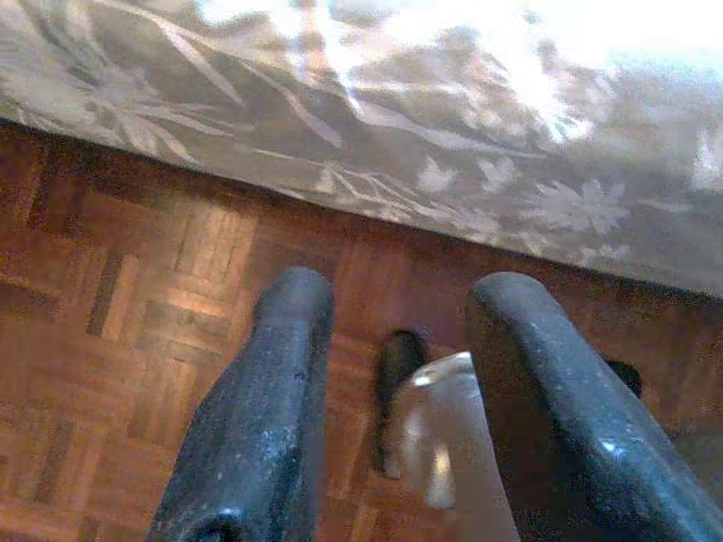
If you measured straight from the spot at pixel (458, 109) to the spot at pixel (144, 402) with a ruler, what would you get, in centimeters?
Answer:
57.5 cm.
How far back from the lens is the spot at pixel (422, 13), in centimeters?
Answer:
24.4 cm.
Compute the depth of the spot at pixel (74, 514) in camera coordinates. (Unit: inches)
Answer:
24.9 in.
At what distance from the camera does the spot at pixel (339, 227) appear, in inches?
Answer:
25.4 in.
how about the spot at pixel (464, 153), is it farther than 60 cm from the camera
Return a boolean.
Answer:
False
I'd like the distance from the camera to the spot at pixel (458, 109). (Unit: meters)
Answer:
0.282 m.
